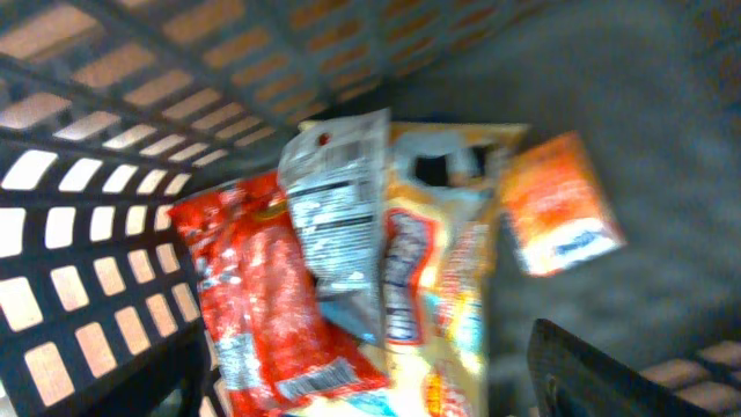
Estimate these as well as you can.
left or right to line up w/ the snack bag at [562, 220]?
Hmm, right.
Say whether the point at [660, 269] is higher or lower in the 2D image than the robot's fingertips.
The point at [660, 269] is higher in the 2D image.
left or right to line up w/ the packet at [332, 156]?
Hmm, left.
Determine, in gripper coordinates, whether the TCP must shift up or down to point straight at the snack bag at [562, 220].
It's down in the gripper's frame.
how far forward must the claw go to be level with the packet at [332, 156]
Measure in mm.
134 millimetres or so.
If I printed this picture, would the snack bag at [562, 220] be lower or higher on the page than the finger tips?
The snack bag at [562, 220] is higher in the picture.
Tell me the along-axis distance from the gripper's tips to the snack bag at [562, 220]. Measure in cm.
That'd be 12.7 centimetres.
